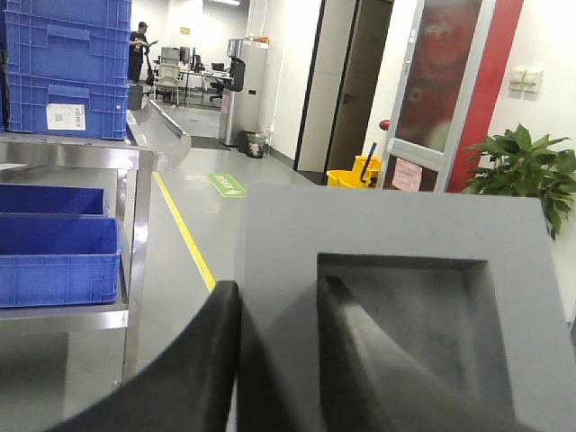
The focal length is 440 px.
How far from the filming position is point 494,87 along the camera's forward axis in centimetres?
301.0

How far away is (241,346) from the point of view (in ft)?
0.373

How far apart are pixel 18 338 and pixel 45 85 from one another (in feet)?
4.393

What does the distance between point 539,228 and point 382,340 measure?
0.062 m

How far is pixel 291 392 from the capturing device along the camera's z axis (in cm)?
11.3

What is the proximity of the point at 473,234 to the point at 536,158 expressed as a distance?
9.209 feet

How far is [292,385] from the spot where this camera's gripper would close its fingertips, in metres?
0.019

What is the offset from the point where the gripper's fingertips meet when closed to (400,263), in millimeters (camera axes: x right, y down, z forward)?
(33, -12, 1)

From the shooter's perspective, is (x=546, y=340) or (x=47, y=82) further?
(x=47, y=82)

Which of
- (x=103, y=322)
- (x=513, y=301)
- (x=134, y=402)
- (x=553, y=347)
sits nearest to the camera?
(x=134, y=402)

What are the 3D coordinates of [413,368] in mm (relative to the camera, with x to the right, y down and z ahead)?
(23, 30, 77)

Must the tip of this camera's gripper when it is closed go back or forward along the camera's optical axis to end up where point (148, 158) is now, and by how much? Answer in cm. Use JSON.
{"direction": "forward", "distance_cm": 94.1}

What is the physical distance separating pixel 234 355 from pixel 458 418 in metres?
0.055

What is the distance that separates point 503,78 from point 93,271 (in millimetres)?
2880

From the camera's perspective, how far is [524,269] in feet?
0.364

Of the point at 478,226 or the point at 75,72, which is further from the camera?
the point at 75,72

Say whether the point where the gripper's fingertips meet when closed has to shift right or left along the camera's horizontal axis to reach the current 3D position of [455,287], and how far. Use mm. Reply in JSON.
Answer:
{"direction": "right", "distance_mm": 46}

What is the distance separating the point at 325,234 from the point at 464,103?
10.553 ft

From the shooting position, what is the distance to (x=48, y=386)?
5.438ft

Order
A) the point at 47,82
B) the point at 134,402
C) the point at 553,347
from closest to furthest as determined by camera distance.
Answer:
the point at 134,402, the point at 553,347, the point at 47,82

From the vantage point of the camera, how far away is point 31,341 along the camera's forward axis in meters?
1.878

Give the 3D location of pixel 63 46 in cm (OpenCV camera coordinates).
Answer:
(-49.0, -34.0, 101.7)

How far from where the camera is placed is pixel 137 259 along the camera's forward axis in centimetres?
114.5

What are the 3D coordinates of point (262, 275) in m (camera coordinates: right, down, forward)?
(-0.004, 0.019, 0.109)

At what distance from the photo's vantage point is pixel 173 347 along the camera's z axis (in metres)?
0.082

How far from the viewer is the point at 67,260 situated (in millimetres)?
1111

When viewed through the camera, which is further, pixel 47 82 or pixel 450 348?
pixel 47 82
